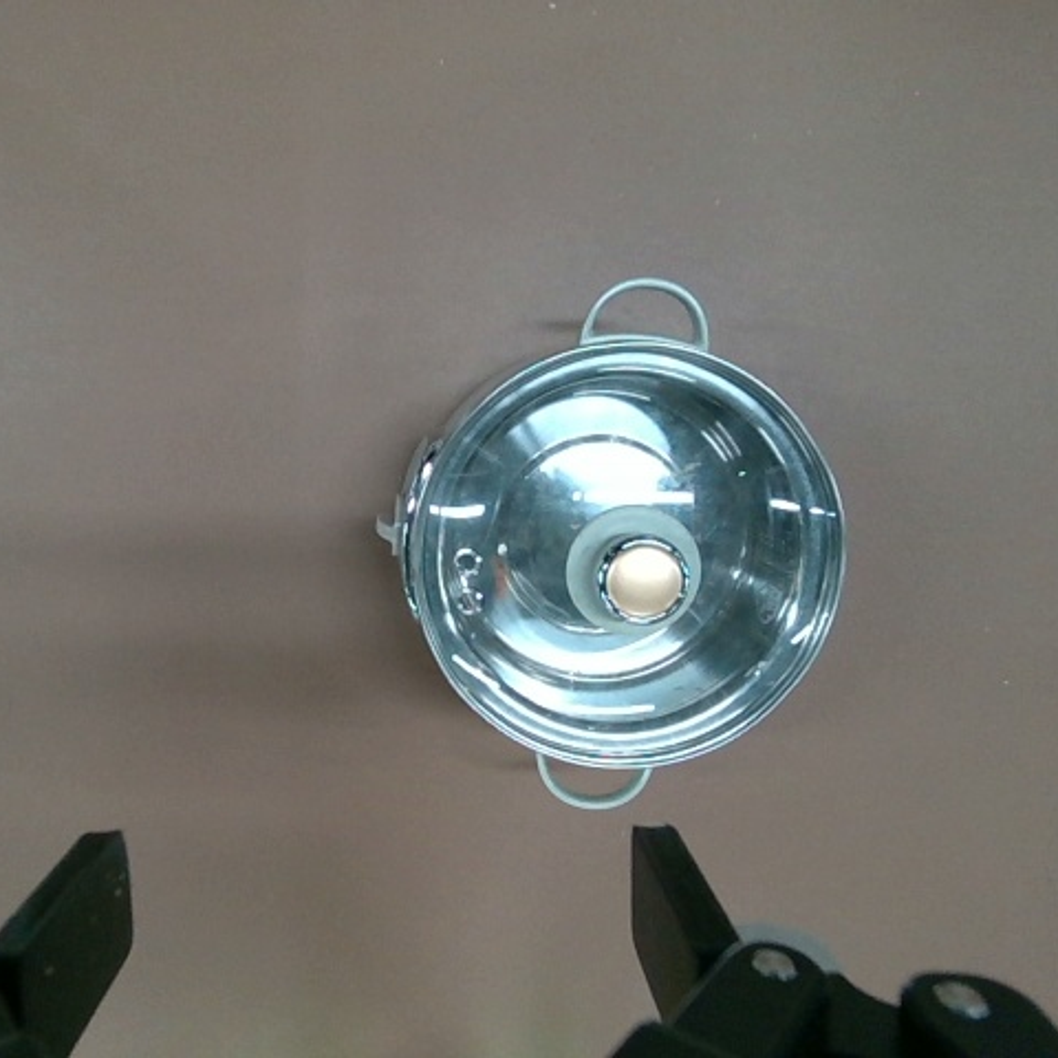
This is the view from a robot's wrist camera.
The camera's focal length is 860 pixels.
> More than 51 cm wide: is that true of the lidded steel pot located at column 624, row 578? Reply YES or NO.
NO
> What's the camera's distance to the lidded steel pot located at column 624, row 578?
Estimated at 427 mm.
